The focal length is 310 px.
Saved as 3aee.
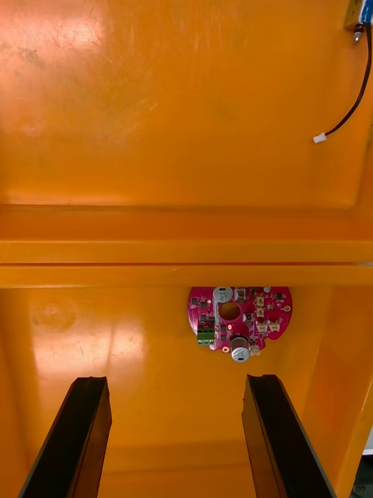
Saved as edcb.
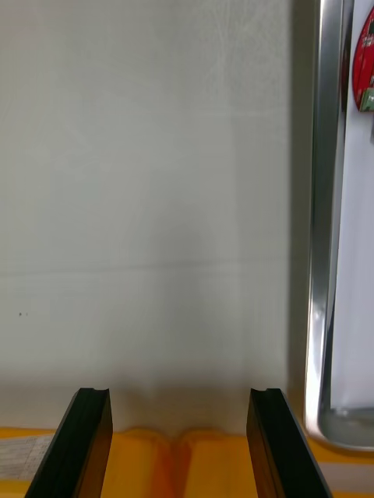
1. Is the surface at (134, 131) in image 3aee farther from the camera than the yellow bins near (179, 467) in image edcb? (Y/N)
N.
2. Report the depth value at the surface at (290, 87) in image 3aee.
219 mm.
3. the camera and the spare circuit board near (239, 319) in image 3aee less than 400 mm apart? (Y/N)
Y.
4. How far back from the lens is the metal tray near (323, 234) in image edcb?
201 mm.
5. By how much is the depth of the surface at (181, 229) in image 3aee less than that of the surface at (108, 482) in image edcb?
45 mm.
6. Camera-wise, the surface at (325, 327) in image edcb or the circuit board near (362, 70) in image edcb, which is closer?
The circuit board near (362, 70) in image edcb.
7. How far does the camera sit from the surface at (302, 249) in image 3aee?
193 mm.
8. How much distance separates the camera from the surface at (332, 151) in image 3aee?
237 mm.
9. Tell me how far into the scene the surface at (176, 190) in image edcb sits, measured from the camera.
201 mm.
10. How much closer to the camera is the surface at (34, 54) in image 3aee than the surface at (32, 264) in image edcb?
40 mm.
